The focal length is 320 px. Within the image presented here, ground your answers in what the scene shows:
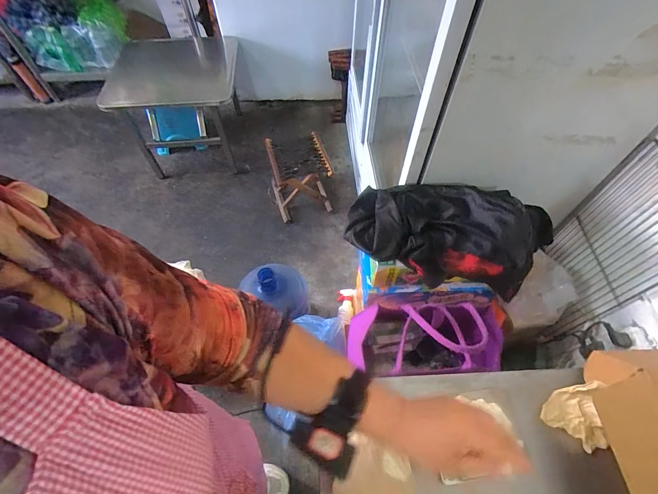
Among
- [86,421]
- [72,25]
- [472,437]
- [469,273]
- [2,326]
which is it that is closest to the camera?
[2,326]

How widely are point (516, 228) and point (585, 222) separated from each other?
472mm

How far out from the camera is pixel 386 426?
33.2 cm

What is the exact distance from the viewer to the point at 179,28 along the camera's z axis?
1.926m

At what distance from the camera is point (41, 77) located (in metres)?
1.906

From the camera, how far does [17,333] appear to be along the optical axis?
16.1 cm

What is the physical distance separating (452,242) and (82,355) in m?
0.686

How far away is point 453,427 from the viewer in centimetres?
32.0

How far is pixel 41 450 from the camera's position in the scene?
163mm

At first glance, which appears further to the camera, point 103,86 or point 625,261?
point 103,86

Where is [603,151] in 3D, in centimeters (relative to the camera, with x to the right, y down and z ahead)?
(67.7, -23.6, 79.7)

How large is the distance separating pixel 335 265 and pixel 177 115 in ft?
3.410

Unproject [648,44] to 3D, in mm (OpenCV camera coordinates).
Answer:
(571, -363, 579)

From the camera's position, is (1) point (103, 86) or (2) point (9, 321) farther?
(1) point (103, 86)

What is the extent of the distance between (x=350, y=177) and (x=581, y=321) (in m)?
1.221

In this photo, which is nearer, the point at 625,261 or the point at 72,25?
the point at 625,261

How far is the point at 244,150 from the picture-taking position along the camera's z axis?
1935 millimetres

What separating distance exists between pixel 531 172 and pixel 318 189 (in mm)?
1099

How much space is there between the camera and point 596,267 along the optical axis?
93.3 centimetres

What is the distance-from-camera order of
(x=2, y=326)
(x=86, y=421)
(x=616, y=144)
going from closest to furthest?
(x=2, y=326), (x=86, y=421), (x=616, y=144)

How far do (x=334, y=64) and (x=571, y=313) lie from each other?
1.793 metres

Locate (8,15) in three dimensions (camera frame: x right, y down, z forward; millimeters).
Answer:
(-1688, -1219, 1705)

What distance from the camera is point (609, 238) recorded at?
0.898m
